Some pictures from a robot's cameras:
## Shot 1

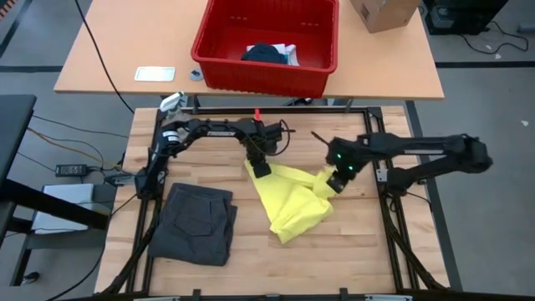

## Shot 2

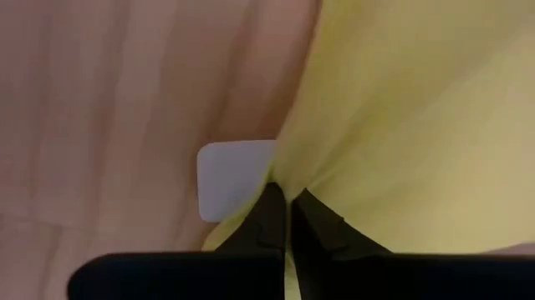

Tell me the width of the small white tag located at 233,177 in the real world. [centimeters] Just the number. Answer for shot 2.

2.5

